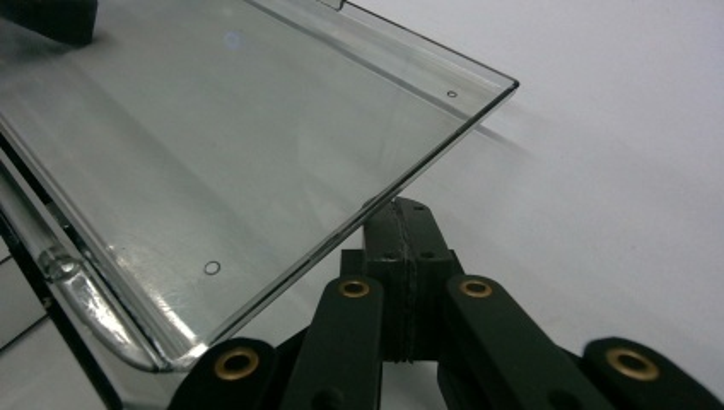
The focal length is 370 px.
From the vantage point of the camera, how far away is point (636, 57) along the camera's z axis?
0.156 meters

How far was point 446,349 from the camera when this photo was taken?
0.071 metres

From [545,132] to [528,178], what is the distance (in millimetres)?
23

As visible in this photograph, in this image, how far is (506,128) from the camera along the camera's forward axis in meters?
0.138

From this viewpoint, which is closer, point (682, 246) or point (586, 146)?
point (682, 246)

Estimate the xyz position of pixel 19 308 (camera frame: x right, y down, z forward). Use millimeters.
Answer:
(-100, 30, 108)

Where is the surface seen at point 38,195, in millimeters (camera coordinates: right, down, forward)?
(-103, -3, 118)

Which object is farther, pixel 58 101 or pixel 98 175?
pixel 58 101

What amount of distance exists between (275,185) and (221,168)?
0.023 m

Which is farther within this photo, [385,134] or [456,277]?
[385,134]

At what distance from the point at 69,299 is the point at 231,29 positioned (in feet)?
0.513

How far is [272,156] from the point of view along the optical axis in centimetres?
13.6

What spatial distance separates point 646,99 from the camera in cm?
14.3

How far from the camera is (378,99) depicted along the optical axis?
14.9 centimetres

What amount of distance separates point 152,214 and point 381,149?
0.082 meters

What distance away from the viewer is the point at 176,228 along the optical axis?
0.121 meters

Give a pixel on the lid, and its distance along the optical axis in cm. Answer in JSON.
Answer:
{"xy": [239, 128], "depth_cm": 14.5}

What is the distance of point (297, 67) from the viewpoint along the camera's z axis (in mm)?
163
